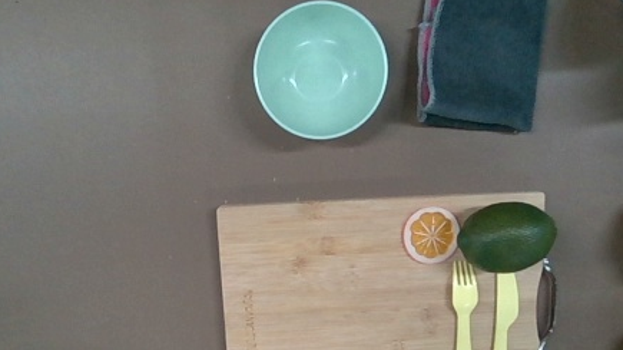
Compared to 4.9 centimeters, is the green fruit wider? Yes.
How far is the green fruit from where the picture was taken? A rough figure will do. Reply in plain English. The depth is 50 centimeters.
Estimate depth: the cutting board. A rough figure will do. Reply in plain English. Roughly 58 centimeters.
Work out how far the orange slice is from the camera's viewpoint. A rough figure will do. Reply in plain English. The orange slice sits about 55 centimeters away.
